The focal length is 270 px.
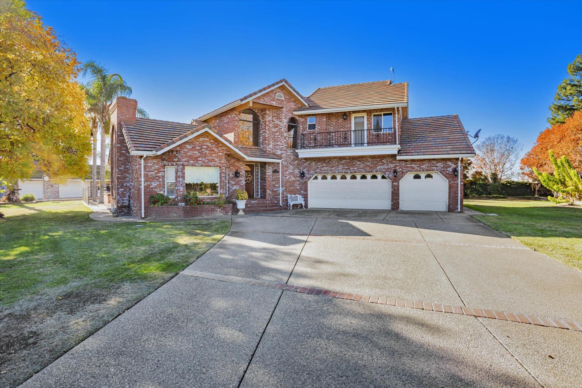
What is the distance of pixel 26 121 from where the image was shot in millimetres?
11719

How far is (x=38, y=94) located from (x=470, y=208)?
24.1 metres

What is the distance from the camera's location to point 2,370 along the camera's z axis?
2.54m

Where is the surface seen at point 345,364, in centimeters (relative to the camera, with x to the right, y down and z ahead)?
(54, 169, 269)

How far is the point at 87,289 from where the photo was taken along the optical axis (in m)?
4.41

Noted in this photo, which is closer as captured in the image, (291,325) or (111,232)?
(291,325)

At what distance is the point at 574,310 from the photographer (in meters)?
3.81

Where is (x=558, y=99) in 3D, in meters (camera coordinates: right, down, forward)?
(32.00, -11.27, 32.47)

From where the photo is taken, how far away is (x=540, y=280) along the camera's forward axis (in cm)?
494

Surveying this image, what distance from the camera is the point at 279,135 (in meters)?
17.4

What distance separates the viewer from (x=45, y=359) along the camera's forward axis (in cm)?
272

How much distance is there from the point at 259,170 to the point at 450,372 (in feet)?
51.3

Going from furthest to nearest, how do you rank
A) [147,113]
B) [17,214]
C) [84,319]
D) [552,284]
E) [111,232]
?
1. [147,113]
2. [17,214]
3. [111,232]
4. [552,284]
5. [84,319]

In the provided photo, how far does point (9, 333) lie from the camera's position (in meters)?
3.15

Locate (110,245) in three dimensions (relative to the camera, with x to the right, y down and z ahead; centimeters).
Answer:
(-489, 139, 736)

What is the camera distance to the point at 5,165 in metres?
12.4

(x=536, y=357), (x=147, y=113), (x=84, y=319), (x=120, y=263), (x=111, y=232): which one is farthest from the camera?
(x=147, y=113)

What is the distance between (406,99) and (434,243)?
1112 cm

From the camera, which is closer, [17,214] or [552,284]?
[552,284]

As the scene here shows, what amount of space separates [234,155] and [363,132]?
26.8ft

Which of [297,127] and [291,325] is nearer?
[291,325]

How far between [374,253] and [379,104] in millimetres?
11908

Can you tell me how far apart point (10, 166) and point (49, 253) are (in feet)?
31.4
